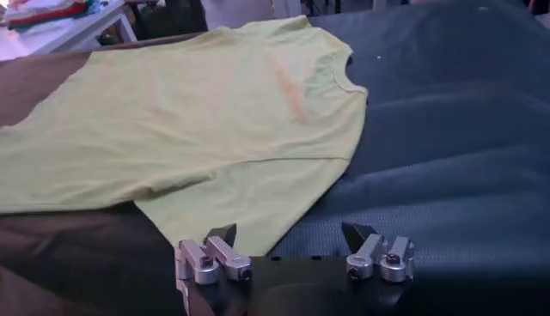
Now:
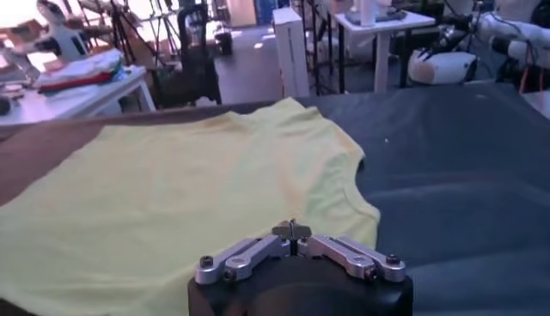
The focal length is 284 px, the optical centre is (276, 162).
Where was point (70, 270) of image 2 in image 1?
[74, 189]
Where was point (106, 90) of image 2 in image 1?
[83, 24]
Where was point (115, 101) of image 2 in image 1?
[95, 38]
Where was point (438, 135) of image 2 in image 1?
[435, 48]
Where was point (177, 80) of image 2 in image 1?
[160, 15]
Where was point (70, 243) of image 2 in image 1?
[69, 166]
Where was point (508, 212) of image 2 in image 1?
[498, 115]
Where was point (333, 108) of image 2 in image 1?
[326, 28]
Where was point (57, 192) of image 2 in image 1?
[48, 124]
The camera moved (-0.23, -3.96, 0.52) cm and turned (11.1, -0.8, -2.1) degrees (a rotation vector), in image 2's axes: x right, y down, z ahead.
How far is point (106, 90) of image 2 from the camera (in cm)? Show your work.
Same point in image 1: (83, 24)
Lens distortion: small
Corrected for the turn = (83, 24) rotated by (-11.1, 0.8, 2.1) degrees = (106, 82)
Parallax in y = 82 − 90 = -8 px, too small to triangulate
Depth by eye ≈ 107.7 cm
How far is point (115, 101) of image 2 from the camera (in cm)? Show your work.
Same point in image 1: (95, 38)
Lens distortion: small
Corrected for the turn = (95, 38) rotated by (-11.1, 0.8, 2.1) degrees = (115, 94)
Parallax in y = 94 − 101 = -7 px, too small to triangulate
Depth by eye ≈ 112.4 cm
